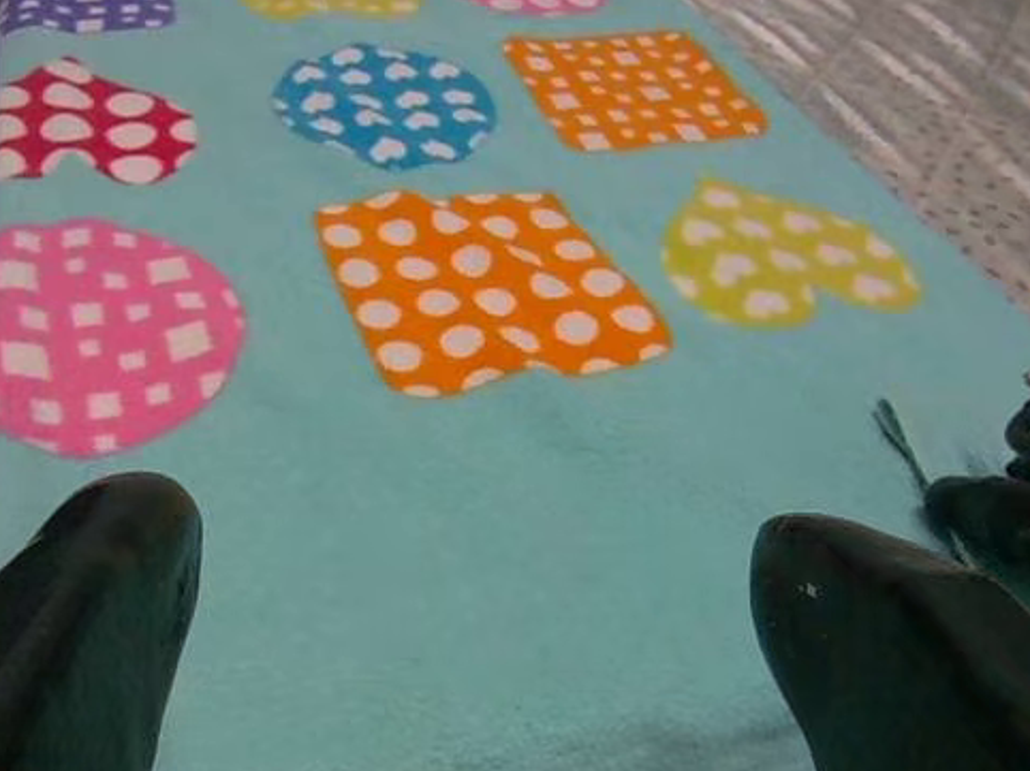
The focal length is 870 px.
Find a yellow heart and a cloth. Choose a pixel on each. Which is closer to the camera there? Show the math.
Yellow heart: at (751, 255), depth ≈ 43.8 cm
Cloth: at (481, 735), depth ≈ 26.1 cm
Comparison: 26.1 < 43.8
Closer: cloth
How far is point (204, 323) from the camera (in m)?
0.37
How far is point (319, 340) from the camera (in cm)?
37.1
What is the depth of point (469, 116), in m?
0.51
